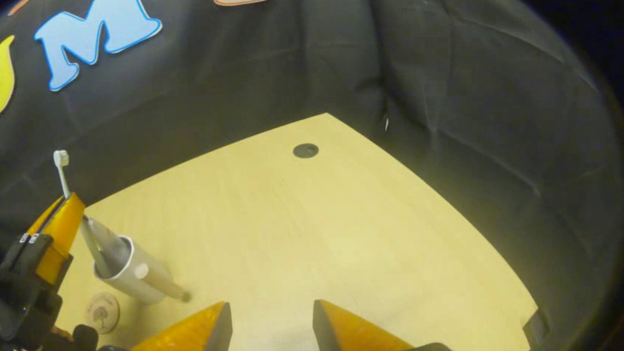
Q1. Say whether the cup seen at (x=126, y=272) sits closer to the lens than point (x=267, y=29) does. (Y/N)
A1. Y.

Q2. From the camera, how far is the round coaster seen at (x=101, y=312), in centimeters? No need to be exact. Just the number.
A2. 20

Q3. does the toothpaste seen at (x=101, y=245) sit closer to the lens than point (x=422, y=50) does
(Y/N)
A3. Y.

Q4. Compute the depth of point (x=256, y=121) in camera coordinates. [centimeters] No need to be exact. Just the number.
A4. 63

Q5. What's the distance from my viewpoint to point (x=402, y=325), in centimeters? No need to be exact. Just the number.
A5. 21

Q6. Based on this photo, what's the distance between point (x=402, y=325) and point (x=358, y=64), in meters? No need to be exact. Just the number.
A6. 0.68

